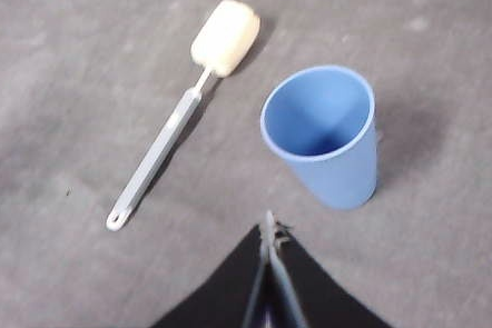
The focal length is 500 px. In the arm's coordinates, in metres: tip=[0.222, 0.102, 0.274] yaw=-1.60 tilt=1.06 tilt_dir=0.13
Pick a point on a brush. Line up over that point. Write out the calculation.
Brush: at (177, 115)
Where the gripper would land: below the image
Gap right in the image ≈ -0.165 m
Gap up in the image ≈ 0.282 m
Image right, in the arm's axes = (cos(yaw), sin(yaw)) = (cos(-1.60), sin(-1.60)) = (-0.029, -1.000)
Image up, in the arm's axes = (-sin(yaw), cos(yaw)) = (1.000, -0.029)
Move = gap right * image right + gap up * image up = -0.165 * (-0.029, -1.000) + 0.282 * (1.000, -0.029) = (0.287, 0.157) m
Goal = tip + move = (0.222, 0.102) + (0.287, 0.157) = (0.509, 0.259) m
Length of the move = sqrt(0.287^2 + 0.157^2) = 0.327 m
Already lined up (within 0.02 m)? 0.327 >= 0.02, so no
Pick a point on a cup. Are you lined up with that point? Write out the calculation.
Cup: at (324, 133)
Where the gripper would land: below the image
Gap right in the image ≈ -0.010 m
Gap up in the image ≈ 0.208 m
Image right, in the arm's axes = (cos(yaw), sin(yaw)) = (cos(-1.60), sin(-1.60)) = (-0.029, -1.000)
Image up, in the arm's axes = (-sin(yaw), cos(yaw)) = (1.000, -0.029)
Move = gap right * image right + gap up * image up = -0.010 * (-0.029, -1.000) + 0.208 * (1.000, -0.029) = (0.208, 0.004) m
Goal = tip + move = (0.222, 0.102) + (0.208, 0.004) = (0.430, 0.106) m
Length of the move = sqrt(0.208^2 + 0.004^2) = 0.208 m
Lined up (within 0.02 m)? 0.208 >= 0.02, so no
